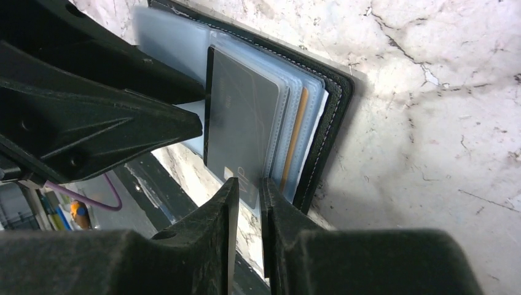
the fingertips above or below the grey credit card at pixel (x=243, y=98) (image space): Below.
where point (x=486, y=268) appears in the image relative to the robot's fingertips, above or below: Below.
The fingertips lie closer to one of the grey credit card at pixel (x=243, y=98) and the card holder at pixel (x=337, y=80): the grey credit card.
